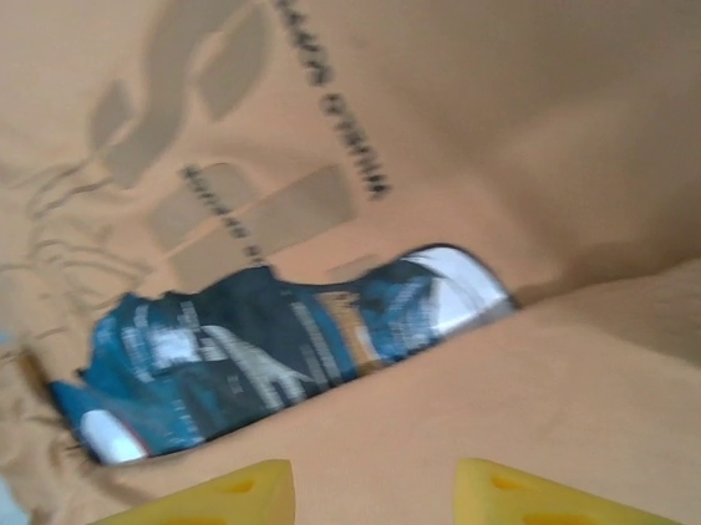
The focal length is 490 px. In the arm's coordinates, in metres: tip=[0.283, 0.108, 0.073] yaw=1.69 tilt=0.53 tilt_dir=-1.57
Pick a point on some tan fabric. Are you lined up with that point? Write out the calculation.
Tan fabric: pixel (575, 142)
Spot straight below the gripper: (480, 343)
Offset right in the image: about 0.018 m
Offset up in the image: about 0.058 m
Image right, in the arm's axes = (cos(yaw), sin(yaw)) = (cos(1.69), sin(1.69)) = (-0.119, 0.993)
Image up, in the arm's axes = (-sin(yaw), cos(yaw)) = (-0.993, -0.119)
Move = offset right * image right + offset up * image up = 0.018 * (-0.119, 0.993) + 0.058 * (-0.993, -0.119) = (-0.060, 0.011) m
Target = tip + move = (0.283, 0.108) + (-0.060, 0.011) = (0.223, 0.119) m
Length of the move = sqrt((-0.060)^2 + 0.011^2) = 0.061 m
Lined up (within 0.02 m)? 0.061 >= 0.02, so no
